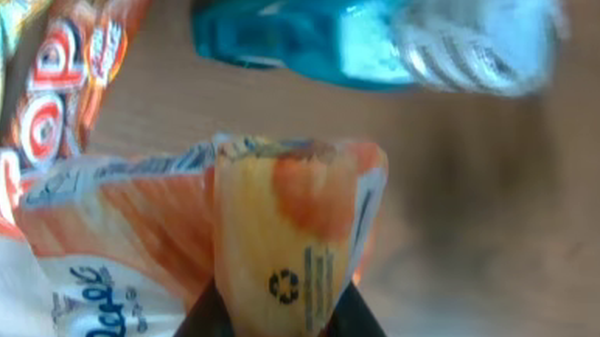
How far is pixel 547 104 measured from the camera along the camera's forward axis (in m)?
0.416

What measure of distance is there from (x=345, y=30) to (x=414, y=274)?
26.4 cm

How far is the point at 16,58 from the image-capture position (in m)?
0.203

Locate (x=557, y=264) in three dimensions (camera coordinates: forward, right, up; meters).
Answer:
(0.473, 0.229, -0.085)

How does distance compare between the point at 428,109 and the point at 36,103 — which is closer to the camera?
the point at 36,103

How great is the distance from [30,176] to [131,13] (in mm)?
87

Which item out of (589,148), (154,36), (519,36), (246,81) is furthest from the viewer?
(589,148)

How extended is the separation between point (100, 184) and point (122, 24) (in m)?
0.152

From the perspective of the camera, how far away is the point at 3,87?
201 millimetres

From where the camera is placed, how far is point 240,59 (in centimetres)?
24.6

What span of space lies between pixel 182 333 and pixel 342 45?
11.6cm

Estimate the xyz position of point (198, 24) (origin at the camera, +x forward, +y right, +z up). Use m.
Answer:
(0.259, -0.054, 0.077)

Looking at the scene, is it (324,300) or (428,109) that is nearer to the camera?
(324,300)

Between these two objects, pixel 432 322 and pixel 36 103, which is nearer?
pixel 36 103

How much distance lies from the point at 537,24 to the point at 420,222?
10.01 inches

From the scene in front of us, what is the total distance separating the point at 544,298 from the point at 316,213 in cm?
46.5

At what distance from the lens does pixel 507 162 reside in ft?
1.338

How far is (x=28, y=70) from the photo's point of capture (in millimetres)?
205

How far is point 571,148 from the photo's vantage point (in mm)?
444

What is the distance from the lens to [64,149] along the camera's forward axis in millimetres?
227

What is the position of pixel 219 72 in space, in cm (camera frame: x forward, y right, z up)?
(27.4, -4.5, 5.3)

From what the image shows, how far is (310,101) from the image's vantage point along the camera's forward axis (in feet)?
1.007

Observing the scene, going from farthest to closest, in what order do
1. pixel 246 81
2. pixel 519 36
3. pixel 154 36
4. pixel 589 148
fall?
pixel 589 148, pixel 246 81, pixel 154 36, pixel 519 36
